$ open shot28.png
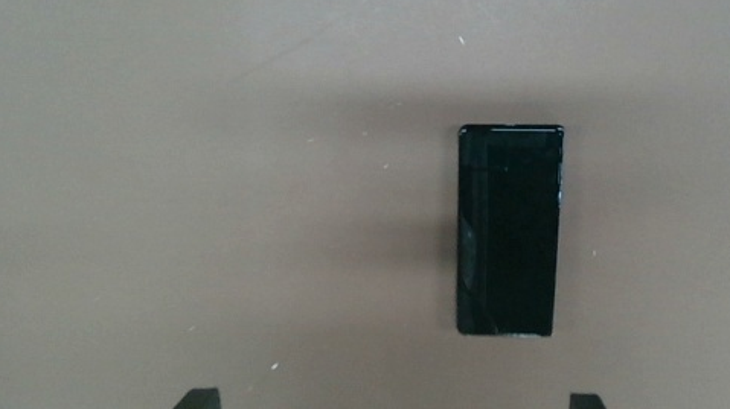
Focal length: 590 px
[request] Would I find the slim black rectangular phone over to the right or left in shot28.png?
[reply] right
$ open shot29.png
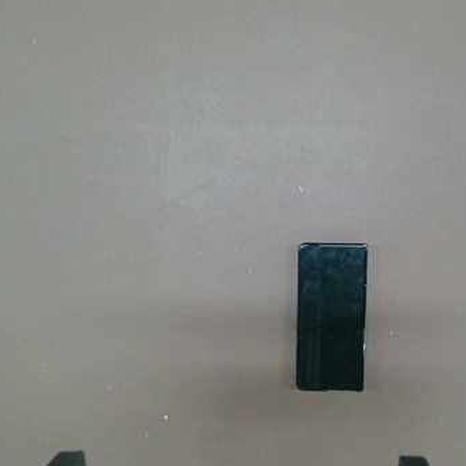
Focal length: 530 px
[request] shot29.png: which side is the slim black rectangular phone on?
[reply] right
